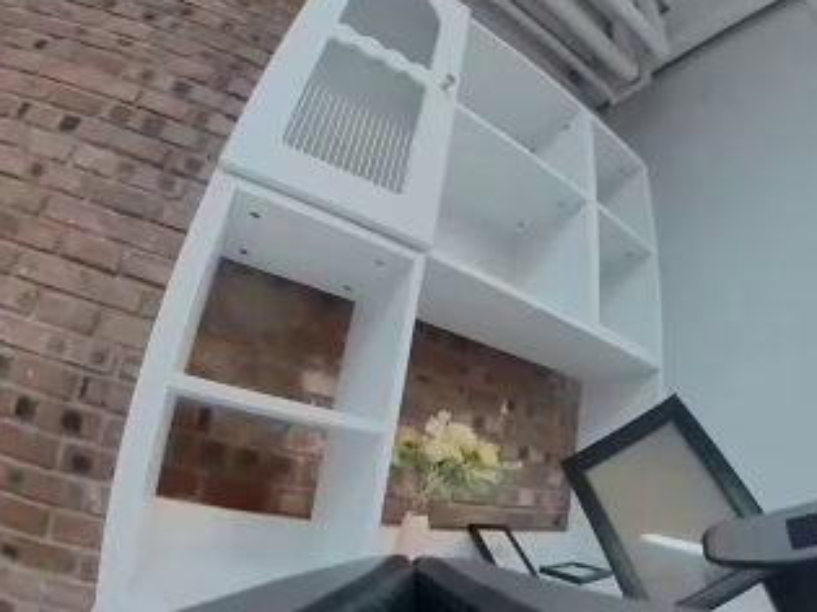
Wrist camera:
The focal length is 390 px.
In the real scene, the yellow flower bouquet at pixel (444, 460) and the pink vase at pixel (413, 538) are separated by 5.5 inches, point to point.
